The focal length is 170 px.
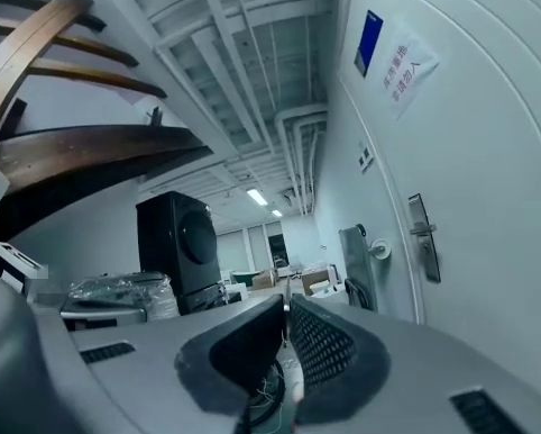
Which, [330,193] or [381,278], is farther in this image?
[330,193]

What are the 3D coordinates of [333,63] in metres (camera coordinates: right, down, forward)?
(0.383, -0.994, 0.815)

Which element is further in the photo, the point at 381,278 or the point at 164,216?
the point at 164,216

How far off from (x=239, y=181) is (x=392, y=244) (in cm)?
290.1

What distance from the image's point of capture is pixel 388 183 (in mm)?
690

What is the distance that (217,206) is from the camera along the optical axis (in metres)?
3.752

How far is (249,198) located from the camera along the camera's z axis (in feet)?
12.025

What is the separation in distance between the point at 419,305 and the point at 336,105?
1423 mm

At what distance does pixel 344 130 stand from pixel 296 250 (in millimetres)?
3713

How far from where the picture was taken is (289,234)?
4621 mm

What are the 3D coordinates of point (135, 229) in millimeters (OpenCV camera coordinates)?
(-1956, 193, 2151)

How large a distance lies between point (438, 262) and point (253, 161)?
2.378 m

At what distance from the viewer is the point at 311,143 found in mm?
1999

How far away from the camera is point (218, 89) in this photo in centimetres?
136.2

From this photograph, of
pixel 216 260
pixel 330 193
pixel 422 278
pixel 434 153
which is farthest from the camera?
pixel 330 193

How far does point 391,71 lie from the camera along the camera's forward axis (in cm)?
39.8

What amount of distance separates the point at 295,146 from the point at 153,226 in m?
1.731

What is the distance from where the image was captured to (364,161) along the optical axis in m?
0.930

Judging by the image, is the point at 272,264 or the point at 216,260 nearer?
the point at 216,260

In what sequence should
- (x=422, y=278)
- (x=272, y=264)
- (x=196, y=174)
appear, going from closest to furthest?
(x=422, y=278) < (x=196, y=174) < (x=272, y=264)

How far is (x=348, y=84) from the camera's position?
0.753m

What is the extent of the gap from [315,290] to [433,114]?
3.293 metres

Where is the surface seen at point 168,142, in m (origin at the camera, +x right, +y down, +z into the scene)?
(-0.810, -0.576, 1.187)
